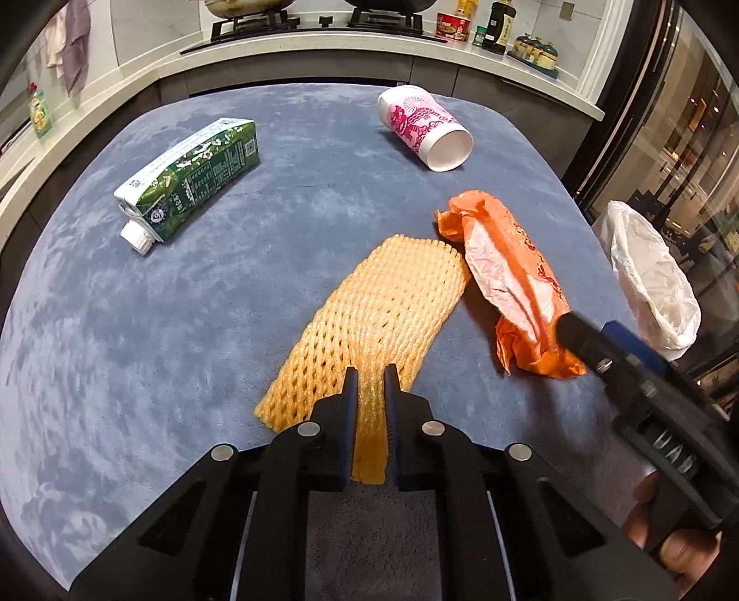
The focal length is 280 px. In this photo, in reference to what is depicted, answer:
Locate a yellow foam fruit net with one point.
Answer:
(384,304)

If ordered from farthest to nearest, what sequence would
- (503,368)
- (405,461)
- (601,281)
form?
1. (601,281)
2. (503,368)
3. (405,461)

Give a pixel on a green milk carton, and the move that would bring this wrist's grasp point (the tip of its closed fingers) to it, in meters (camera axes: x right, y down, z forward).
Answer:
(189, 176), offset (-0.127, -0.122, 0.026)

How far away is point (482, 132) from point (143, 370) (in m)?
0.441

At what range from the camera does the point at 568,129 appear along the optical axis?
622 mm

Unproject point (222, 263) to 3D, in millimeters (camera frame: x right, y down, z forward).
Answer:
(-97, -24, 167)

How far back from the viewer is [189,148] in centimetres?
15.6

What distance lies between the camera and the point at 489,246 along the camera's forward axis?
159 millimetres

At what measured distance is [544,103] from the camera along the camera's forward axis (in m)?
0.564

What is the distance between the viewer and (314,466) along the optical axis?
64 mm

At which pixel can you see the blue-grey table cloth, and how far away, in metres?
[184, 323], 0.143 metres

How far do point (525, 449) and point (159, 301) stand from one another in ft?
0.663

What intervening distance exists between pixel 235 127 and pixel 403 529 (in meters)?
0.288

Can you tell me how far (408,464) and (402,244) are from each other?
0.131 metres

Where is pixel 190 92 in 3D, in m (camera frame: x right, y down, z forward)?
(-0.487, -0.559, 0.493)

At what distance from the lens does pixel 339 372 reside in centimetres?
12.0

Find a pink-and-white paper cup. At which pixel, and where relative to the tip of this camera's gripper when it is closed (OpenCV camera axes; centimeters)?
(425,127), offset (4.7, -18.3, 7.9)

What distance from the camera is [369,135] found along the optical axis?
0.878 ft

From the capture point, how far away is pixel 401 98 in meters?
0.219

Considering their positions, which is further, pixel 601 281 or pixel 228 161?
pixel 601 281

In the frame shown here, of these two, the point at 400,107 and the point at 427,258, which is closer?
the point at 427,258
